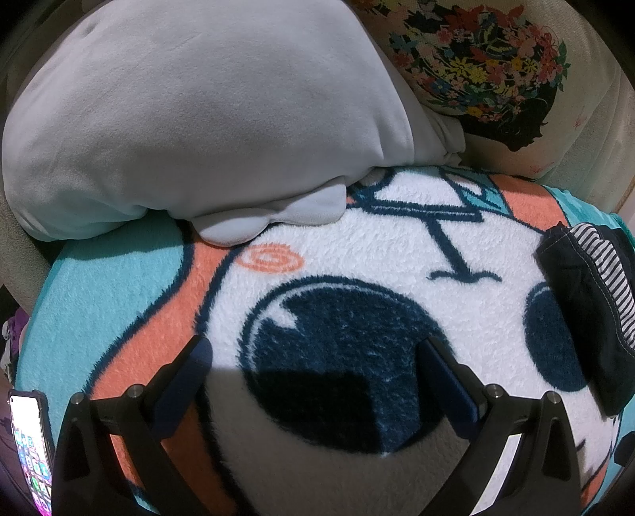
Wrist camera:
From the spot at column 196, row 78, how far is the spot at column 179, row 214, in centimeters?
I get 9.0 cm.
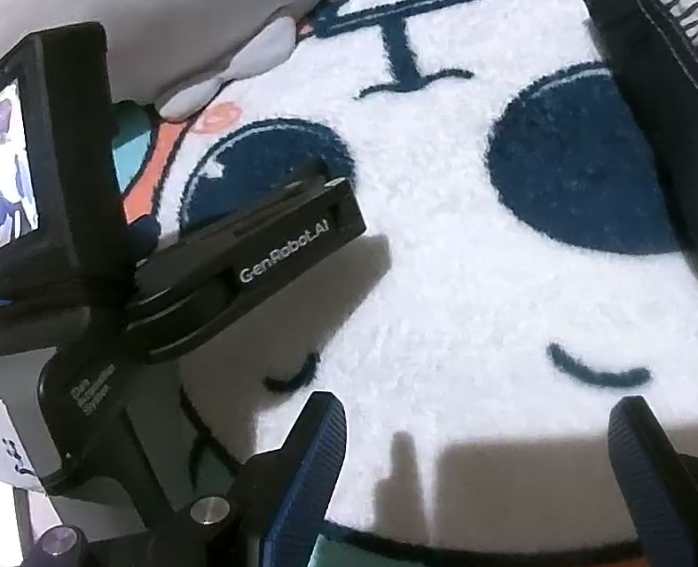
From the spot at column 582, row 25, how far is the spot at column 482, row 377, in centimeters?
I get 15.8 cm.
